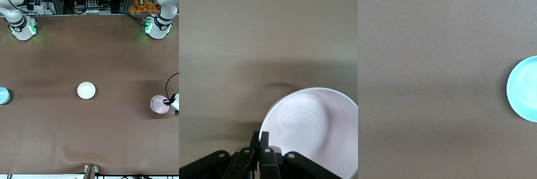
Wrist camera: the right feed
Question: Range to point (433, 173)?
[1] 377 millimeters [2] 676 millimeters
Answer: [2]

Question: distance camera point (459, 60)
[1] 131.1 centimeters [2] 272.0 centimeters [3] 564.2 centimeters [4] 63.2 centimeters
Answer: [4]

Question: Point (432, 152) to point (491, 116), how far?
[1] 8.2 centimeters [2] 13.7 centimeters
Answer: [2]

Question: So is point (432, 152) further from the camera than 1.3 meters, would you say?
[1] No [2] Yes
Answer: [1]

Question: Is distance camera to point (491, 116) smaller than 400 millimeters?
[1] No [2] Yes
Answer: [1]

